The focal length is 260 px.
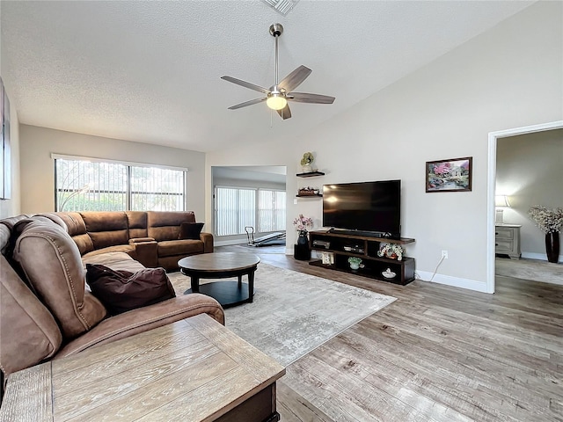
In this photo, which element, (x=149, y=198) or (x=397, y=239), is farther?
(x=149, y=198)

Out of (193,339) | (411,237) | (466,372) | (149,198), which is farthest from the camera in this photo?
(149,198)

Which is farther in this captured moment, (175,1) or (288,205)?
(288,205)

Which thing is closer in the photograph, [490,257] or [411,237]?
[490,257]

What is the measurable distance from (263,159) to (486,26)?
428 centimetres

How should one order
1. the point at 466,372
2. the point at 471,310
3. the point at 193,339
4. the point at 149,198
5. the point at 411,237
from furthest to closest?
the point at 149,198
the point at 411,237
the point at 471,310
the point at 466,372
the point at 193,339

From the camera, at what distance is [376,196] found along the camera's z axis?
4227mm

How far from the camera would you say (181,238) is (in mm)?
4871

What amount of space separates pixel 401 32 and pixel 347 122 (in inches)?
70.6

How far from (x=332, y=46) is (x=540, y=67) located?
248 cm

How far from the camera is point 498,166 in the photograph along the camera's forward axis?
232 inches

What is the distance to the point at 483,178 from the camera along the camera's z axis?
3432mm

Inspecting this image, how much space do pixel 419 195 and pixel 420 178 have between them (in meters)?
0.26

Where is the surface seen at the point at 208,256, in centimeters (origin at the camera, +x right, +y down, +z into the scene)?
(-96, 60, 338)

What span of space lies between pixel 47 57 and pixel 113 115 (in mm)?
1322

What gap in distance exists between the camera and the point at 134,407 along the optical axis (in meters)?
0.68

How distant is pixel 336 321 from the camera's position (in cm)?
256

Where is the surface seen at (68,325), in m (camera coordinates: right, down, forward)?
(-0.91, 0.49, 1.09)

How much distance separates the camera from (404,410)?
1.47 metres

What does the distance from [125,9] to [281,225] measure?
8043 mm

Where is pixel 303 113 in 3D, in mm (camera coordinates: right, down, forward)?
(430, -1863, 4910)

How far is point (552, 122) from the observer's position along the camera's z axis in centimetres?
296

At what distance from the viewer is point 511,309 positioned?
286 cm
